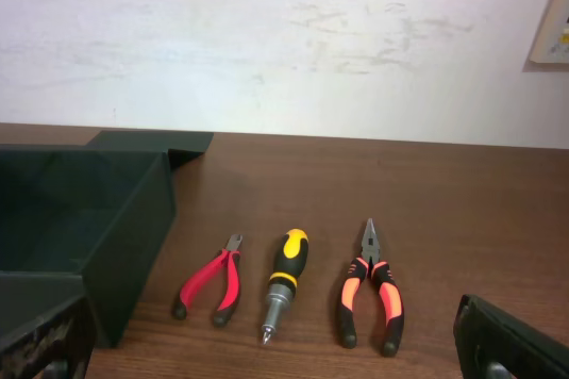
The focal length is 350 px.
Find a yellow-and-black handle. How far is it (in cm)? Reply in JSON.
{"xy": [293, 254], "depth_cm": 31.3}
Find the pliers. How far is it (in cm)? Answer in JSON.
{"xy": [368, 266], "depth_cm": 32.3}
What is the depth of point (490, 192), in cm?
46.7
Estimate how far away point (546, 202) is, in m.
0.446
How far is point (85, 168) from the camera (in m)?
0.379
